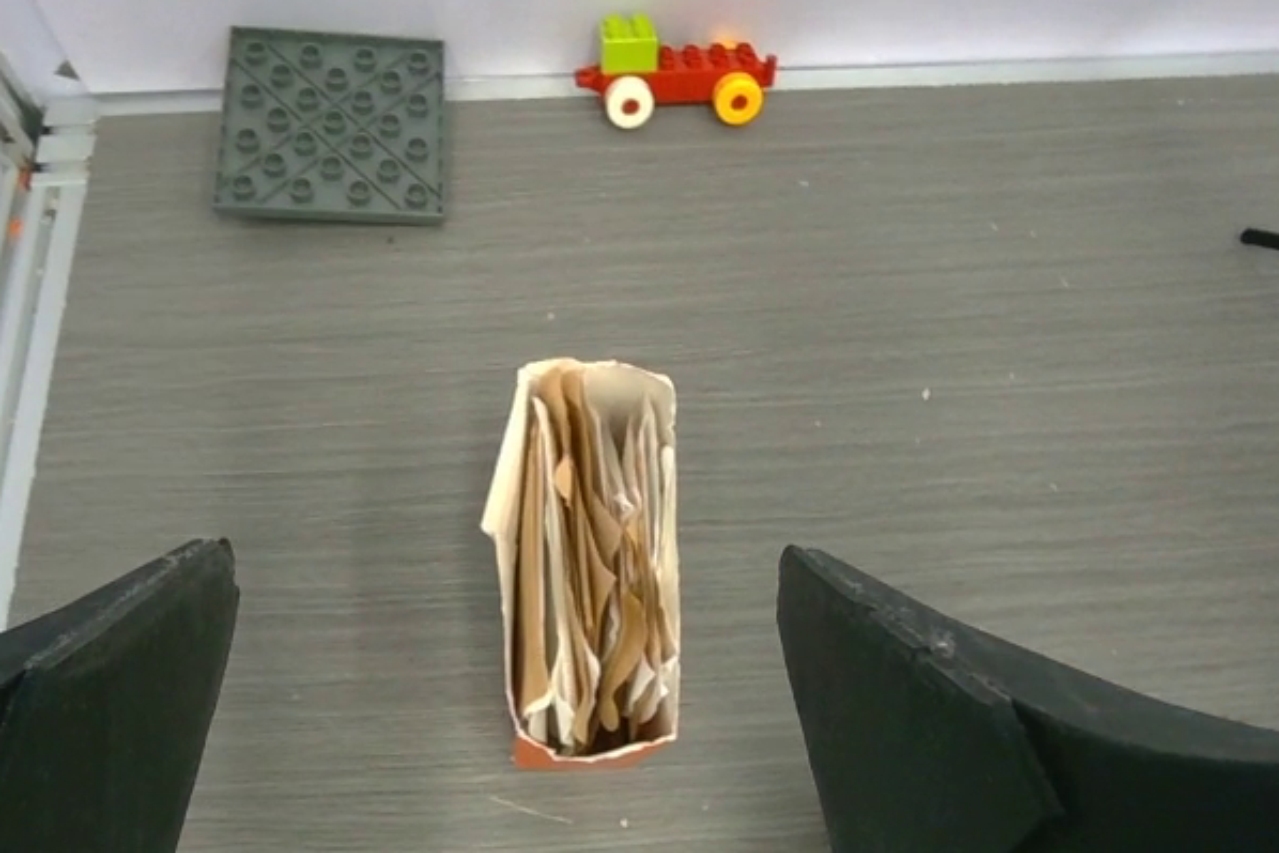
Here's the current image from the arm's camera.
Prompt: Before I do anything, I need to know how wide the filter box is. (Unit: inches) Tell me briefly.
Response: The filter box: about 2.4in.

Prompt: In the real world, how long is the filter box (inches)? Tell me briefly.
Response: Roughly 5.6in at its longest.

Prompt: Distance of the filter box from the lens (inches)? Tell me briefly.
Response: Around 11.8in.

